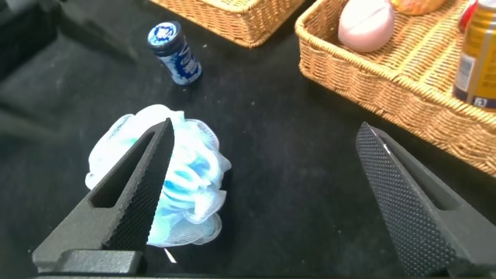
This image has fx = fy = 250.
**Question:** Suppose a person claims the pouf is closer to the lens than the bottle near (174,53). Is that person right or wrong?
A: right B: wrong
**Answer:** A: right

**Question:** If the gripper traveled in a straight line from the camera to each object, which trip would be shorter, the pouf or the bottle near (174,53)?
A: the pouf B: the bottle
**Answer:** A: the pouf

